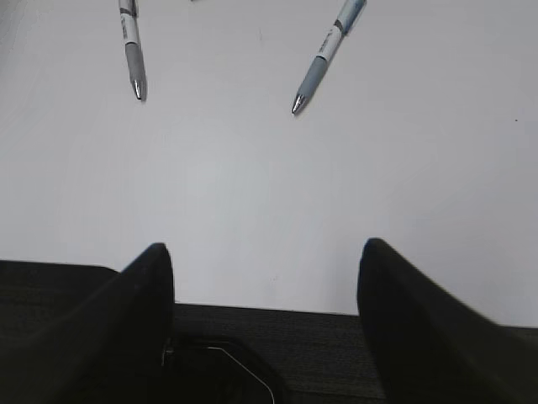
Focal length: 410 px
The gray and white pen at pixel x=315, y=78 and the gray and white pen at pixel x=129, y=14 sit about 7.1 inches from each other.
